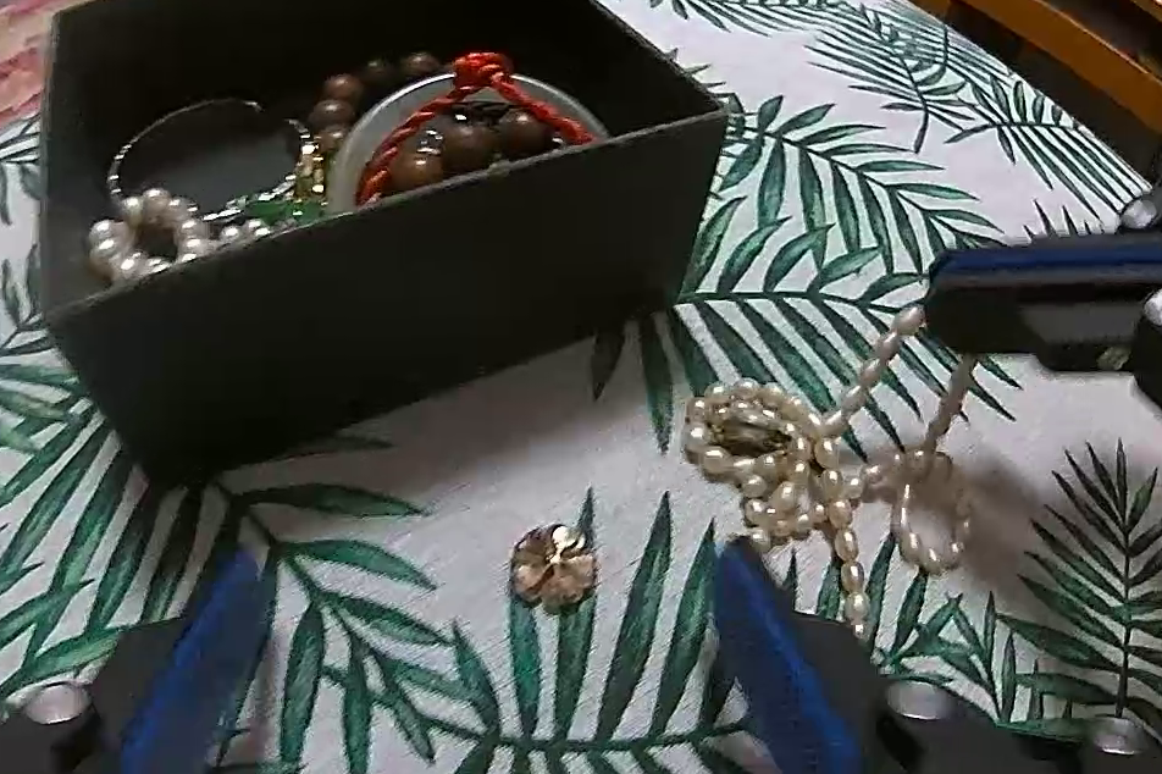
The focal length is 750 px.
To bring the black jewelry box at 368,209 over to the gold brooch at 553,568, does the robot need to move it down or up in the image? Down.
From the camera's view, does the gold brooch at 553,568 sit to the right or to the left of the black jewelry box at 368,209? Right.
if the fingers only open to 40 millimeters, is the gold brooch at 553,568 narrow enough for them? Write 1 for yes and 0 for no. 1
